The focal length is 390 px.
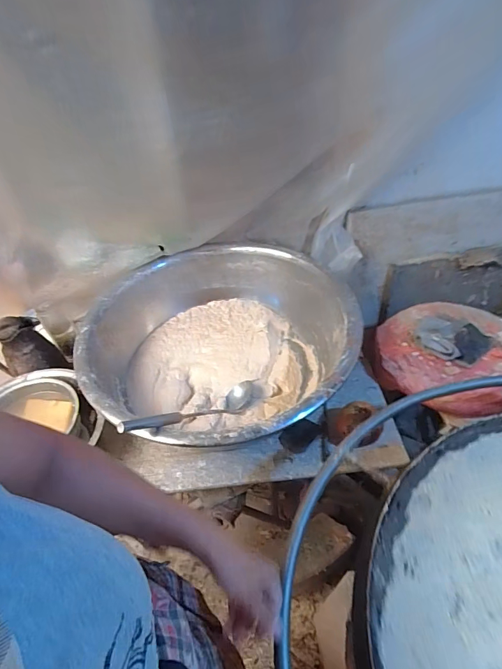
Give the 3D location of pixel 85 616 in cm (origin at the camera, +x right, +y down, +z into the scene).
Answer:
(-9.3, 15.9, 19.9)

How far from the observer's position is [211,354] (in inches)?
39.07

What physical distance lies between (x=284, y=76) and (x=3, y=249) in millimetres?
767

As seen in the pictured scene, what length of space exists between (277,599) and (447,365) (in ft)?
2.07

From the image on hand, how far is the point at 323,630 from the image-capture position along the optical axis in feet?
3.47

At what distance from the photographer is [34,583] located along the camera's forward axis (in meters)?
0.19

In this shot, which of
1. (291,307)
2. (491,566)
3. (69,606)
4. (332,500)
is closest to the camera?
(69,606)

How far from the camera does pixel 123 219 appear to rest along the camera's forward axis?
3.123 feet

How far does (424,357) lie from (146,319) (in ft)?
2.27

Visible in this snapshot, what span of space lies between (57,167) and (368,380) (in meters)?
0.84

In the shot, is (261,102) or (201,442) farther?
(261,102)

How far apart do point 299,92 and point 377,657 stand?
0.92 meters

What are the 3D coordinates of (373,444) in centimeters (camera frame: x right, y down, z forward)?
(24.9, 23.1, 79.2)

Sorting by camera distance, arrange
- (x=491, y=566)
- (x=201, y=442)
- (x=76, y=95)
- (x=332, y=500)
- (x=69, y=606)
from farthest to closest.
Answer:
(x=332, y=500)
(x=76, y=95)
(x=201, y=442)
(x=491, y=566)
(x=69, y=606)

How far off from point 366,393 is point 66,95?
2.853ft

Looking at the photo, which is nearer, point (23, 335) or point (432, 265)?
point (23, 335)

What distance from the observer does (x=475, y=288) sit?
1188mm

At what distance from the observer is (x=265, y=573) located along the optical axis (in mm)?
415

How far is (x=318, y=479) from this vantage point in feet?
1.86

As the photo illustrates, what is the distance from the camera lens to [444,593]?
0.43 m

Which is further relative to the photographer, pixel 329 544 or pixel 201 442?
pixel 329 544

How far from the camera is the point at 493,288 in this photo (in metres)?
1.20

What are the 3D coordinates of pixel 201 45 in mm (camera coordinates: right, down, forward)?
(-96, -535, 791)
